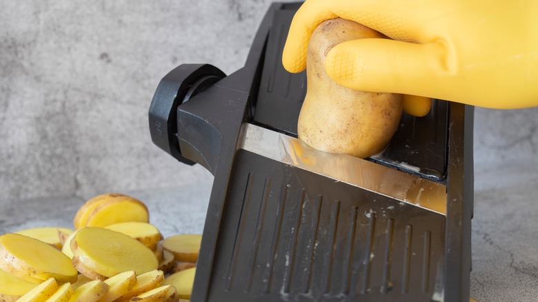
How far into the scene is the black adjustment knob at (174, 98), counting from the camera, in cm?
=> Depth: 68.4 centimetres.
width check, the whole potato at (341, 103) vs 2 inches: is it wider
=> yes
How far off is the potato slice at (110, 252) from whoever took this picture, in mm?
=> Close to 652 millimetres.
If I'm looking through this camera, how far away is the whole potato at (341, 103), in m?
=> 0.589 metres or so.
